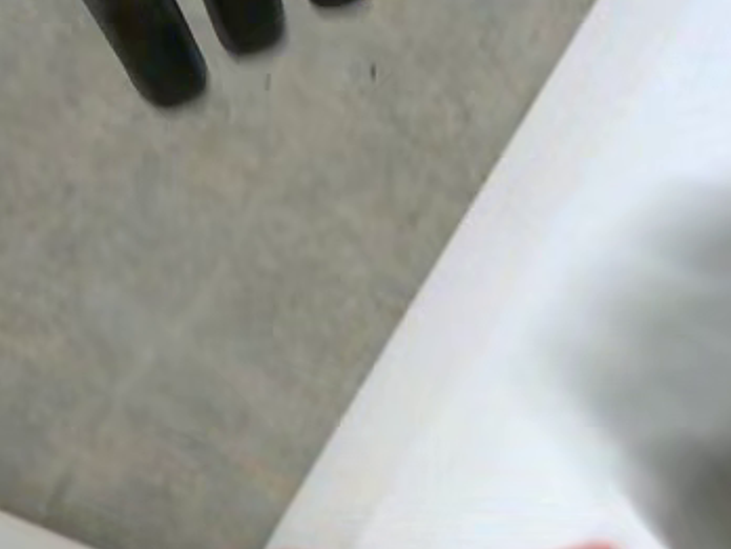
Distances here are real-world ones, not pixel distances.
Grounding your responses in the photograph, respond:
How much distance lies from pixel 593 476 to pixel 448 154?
0.337 meters

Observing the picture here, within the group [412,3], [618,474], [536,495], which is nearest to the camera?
[618,474]

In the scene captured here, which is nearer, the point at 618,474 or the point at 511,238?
the point at 618,474

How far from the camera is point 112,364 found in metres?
0.552

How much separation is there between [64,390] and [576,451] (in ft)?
1.299

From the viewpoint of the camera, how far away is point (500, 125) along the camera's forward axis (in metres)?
0.540

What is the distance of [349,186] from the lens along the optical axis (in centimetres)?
54.1

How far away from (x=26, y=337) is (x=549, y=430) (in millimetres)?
382

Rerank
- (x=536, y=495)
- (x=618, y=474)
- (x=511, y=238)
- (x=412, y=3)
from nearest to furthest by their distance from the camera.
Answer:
1. (x=618, y=474)
2. (x=536, y=495)
3. (x=511, y=238)
4. (x=412, y=3)

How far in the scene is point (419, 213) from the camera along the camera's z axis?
1.798ft

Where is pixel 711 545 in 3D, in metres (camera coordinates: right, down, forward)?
(0.077, 0.061, 0.176)

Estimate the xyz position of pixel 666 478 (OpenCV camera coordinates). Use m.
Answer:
(0.077, 0.052, 0.202)

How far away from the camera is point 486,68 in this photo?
20.95 inches

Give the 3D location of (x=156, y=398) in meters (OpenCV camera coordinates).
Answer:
(-0.134, 0.080, 0.559)

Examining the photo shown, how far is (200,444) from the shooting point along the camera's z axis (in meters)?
0.568

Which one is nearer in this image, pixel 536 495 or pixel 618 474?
pixel 618 474

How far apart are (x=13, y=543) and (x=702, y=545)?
464mm

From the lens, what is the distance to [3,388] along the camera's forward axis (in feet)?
1.803

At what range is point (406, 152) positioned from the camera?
0.540 metres

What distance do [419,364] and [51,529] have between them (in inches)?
11.10

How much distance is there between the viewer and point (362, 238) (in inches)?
21.59

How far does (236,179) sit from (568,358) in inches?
11.88
